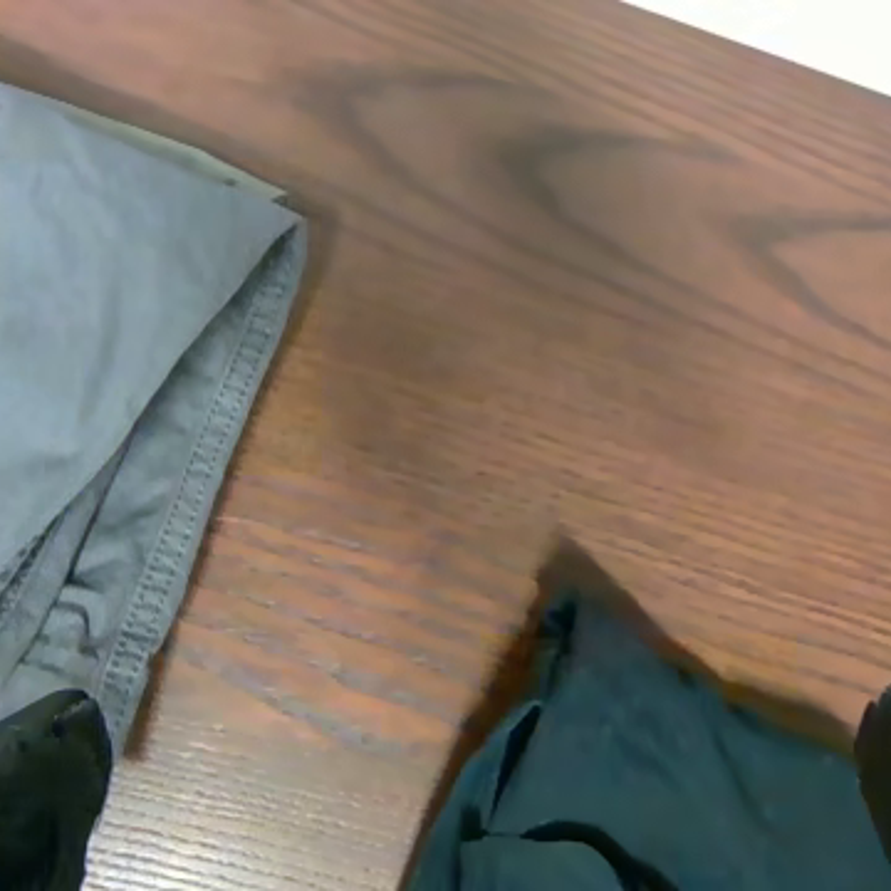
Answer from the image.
Q1. how much do we translate the arm in the plane normal to the approach direction to target the black fabric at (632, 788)
A1. right 2.2 inches, down 6.9 inches

Q2. Please estimate how far the black fabric lies ahead of the gripper tips along its pointing axis.
A2. approximately 5.6 inches

